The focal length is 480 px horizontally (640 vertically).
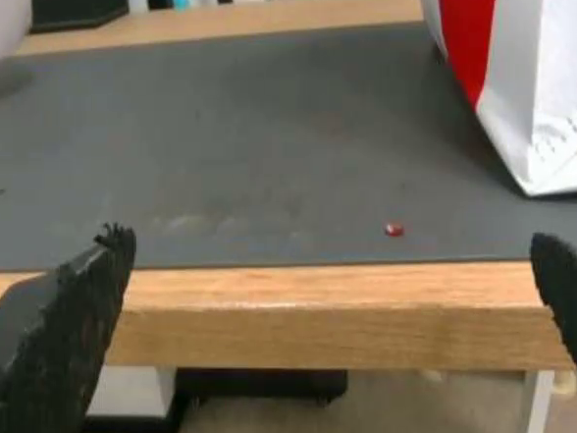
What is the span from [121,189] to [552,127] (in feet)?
0.73

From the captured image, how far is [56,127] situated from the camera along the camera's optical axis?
1.206ft

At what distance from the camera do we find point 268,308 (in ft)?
0.64

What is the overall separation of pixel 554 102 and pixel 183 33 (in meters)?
0.51

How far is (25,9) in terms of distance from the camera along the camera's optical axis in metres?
0.45

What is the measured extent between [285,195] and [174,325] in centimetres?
8.0

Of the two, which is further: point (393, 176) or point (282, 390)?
point (282, 390)

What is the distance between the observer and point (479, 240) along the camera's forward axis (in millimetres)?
205

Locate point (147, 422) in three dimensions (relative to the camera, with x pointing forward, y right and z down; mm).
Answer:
(1156, -342, 376)

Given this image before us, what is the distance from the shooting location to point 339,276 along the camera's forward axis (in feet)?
0.66

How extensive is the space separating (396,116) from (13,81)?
39.6 centimetres

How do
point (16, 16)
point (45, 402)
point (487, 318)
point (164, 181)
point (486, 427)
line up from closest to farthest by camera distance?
point (45, 402) → point (487, 318) → point (164, 181) → point (16, 16) → point (486, 427)

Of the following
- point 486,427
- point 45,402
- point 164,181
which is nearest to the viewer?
point 45,402

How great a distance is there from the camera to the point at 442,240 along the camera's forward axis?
20.8 cm

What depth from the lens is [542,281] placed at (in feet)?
0.38

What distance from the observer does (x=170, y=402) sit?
1170 mm

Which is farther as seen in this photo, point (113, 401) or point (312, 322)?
point (113, 401)

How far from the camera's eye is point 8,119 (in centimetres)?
39.3

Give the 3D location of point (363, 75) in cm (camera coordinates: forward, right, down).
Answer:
(39.4, 6.2, -8.7)

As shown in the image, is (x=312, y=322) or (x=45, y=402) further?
(x=312, y=322)

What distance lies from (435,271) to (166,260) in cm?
11.7

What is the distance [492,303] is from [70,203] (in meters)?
0.22

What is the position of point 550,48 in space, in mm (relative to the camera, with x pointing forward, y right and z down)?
(208, 114, -55)
